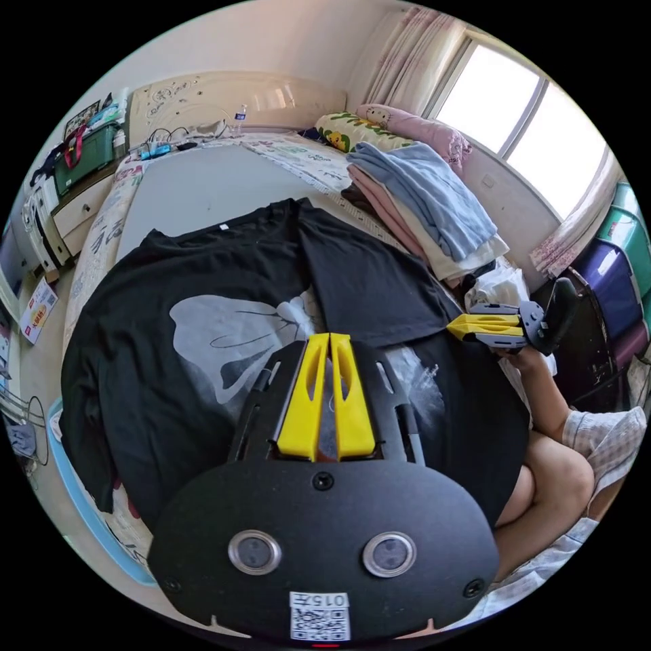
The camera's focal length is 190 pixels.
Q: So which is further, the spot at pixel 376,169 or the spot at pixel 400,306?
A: That would be the spot at pixel 376,169.
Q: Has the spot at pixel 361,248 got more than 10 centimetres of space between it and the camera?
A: Yes.
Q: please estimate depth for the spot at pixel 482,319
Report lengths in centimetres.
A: Looks like 26.5 centimetres.
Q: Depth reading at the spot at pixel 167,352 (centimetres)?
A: It's 15.5 centimetres away.
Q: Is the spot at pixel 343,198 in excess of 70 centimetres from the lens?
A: No.
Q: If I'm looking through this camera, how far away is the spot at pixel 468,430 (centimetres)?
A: Roughly 20.4 centimetres from the viewpoint.
